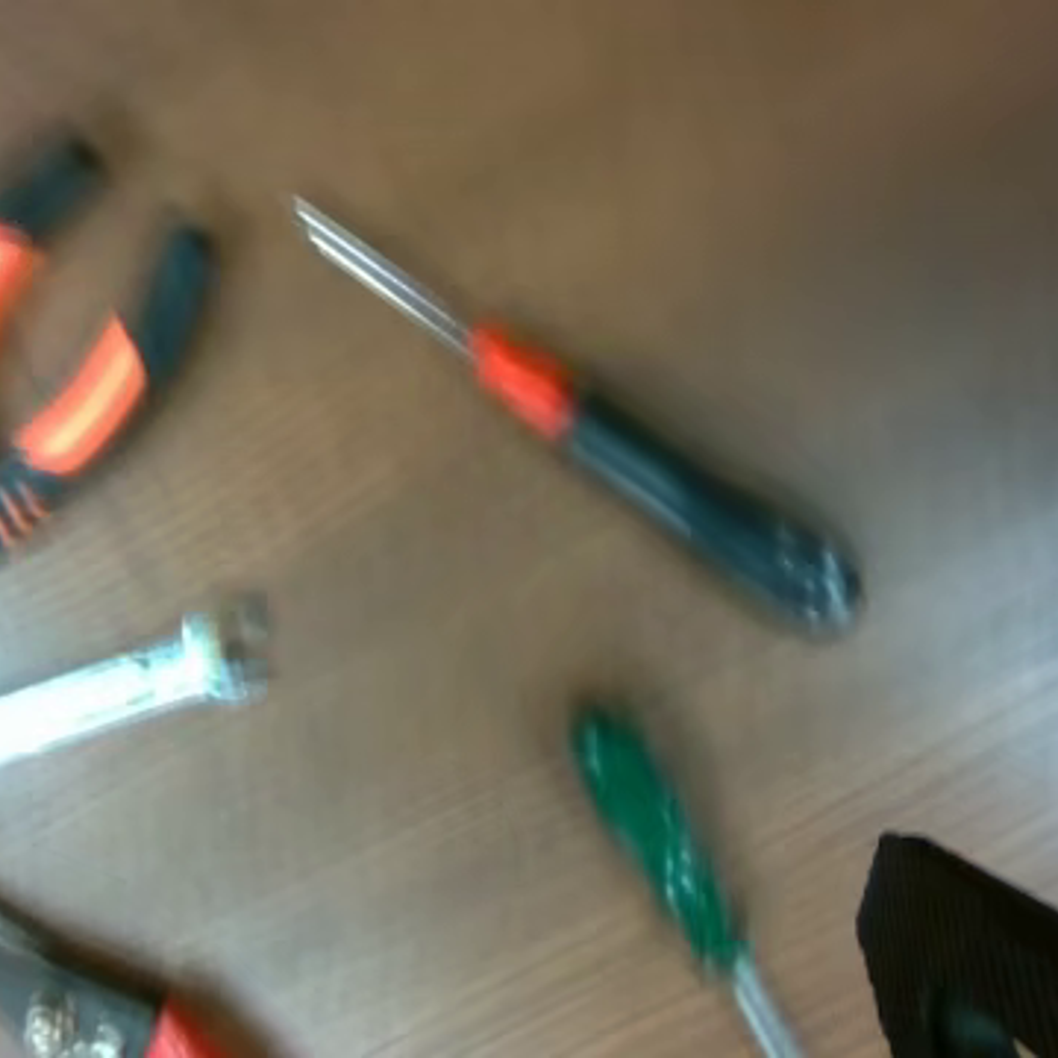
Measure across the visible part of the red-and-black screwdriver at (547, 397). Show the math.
Physical size ≈ 15.0 cm
Edge pixels: (306, 230), (854, 611)
Size in pixels = sqrt((854 - 306)^2 + (611 - 230)^2) = 667 px
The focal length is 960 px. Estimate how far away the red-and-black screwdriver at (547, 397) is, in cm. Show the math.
Depth = focal length * physical size / size in pixels = 960 * 15.0 / 667 = 21.6 cm
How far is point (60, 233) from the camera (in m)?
0.21
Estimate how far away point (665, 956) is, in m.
0.23
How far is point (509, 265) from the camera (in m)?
0.21
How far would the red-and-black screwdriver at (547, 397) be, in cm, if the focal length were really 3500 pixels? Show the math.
Depth = focal length * physical size / size in pixels = 3500 * 15.0 / 667 = 78.7 cm
